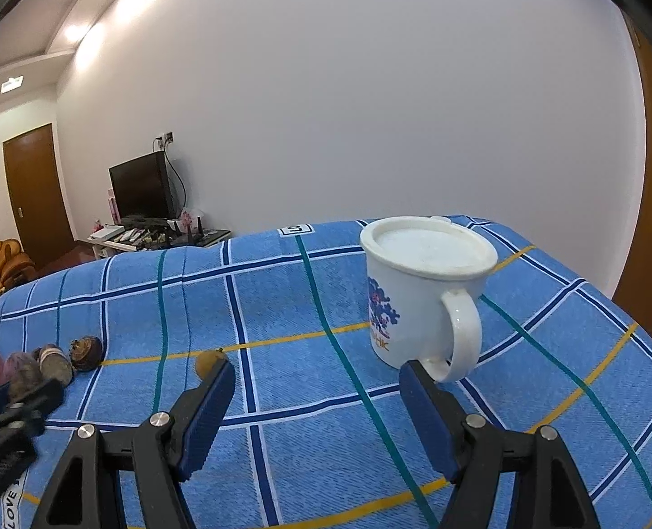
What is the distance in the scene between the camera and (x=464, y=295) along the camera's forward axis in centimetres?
15.1

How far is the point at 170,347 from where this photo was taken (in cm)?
22.6

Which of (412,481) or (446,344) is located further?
(446,344)

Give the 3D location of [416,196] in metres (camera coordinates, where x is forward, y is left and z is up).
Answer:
(1.065, -0.365, 0.282)

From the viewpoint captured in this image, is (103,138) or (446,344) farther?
(103,138)

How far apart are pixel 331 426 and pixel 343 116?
3.759 ft

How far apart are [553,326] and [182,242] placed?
4.962ft

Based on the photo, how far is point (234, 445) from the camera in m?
0.142

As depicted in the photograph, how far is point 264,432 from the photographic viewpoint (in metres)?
0.152

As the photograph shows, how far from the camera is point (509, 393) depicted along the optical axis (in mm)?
161

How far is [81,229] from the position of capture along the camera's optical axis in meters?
2.709

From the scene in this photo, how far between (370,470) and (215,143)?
157.8 cm

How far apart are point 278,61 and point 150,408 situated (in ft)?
4.484

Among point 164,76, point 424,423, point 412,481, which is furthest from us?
point 164,76

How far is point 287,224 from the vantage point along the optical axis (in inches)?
54.02

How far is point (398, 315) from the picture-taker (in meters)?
0.178

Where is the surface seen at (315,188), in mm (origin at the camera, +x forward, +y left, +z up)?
(1232, 47, 349)

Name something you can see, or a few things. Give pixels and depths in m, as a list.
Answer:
- white mug [421, 296]: 0.162 m
